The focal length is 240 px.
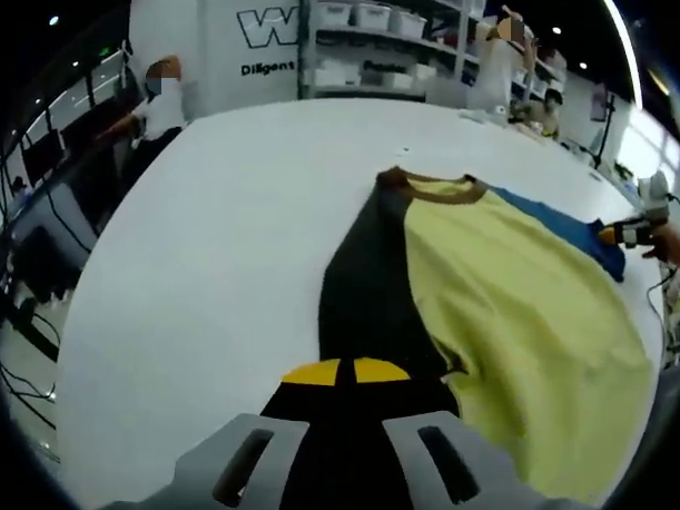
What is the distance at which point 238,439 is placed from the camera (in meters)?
0.049

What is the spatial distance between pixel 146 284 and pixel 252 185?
0.550 feet

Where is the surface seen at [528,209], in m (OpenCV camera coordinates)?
(0.261, -0.061, 0.247)

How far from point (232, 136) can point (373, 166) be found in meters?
0.328

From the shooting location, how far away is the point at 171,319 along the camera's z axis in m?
0.137

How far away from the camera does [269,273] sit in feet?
0.562

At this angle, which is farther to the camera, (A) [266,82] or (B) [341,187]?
(A) [266,82]

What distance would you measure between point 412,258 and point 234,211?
0.179m

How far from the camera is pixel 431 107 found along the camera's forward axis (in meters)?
0.797

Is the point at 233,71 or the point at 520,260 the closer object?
the point at 520,260

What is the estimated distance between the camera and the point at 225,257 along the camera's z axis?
0.181 m

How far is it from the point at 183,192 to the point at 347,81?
6.905 feet

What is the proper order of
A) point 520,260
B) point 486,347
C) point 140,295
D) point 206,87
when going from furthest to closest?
point 206,87, point 520,260, point 140,295, point 486,347

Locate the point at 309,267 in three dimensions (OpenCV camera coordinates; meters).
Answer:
(-0.023, 0.010, 0.177)

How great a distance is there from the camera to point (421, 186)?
0.254 m

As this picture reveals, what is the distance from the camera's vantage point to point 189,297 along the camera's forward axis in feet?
0.496

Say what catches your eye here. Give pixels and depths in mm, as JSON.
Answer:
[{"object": "garment", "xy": [503, 307], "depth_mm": 140}]

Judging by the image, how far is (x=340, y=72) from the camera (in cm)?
155.5
